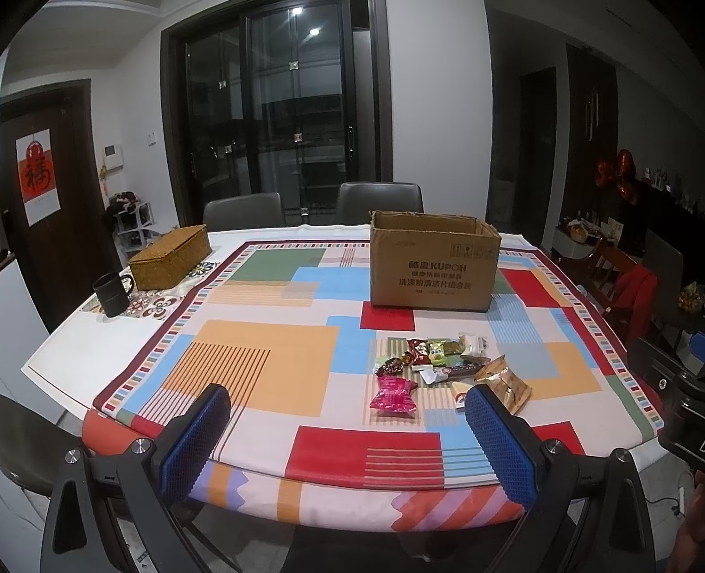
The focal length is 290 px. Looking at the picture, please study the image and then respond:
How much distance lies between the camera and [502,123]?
9.888ft

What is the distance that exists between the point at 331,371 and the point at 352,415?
0.085m

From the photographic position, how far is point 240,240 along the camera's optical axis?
91.9cm

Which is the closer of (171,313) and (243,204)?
(171,313)

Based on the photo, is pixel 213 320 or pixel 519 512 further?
pixel 213 320

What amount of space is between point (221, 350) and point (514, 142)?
12.856ft

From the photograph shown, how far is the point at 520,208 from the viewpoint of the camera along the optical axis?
10.219 ft

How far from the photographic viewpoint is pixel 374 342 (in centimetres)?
45.4

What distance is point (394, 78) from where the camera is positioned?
1.266m

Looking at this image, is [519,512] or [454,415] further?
[454,415]

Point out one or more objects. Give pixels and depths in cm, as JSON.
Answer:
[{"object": "rectangular woven basket", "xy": [171, 263], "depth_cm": 63.9}, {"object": "crinkly pink wrapper", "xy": [394, 393], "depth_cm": 32.6}, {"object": "black mug", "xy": [112, 294], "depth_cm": 52.9}, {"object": "worktop", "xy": [119, 342], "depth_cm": 45.4}]

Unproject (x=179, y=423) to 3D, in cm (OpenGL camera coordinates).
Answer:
(-5.8, -4.5, -7.5)

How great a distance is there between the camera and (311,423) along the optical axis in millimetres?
320

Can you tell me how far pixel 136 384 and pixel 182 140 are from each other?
1996mm

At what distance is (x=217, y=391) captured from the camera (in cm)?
9.8

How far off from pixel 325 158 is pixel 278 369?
156.9 centimetres

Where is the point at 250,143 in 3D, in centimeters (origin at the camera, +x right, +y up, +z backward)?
(-66.9, 96.2, -164.5)

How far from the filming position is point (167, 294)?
62.3 cm
